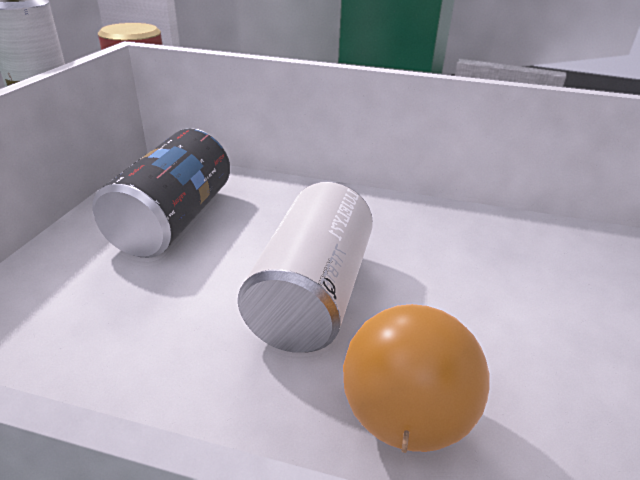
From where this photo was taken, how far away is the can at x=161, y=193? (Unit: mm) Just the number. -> 370
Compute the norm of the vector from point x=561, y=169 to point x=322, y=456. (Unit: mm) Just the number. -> 339
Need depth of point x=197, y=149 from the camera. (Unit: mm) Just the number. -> 426
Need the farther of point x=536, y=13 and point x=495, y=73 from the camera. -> point x=536, y=13
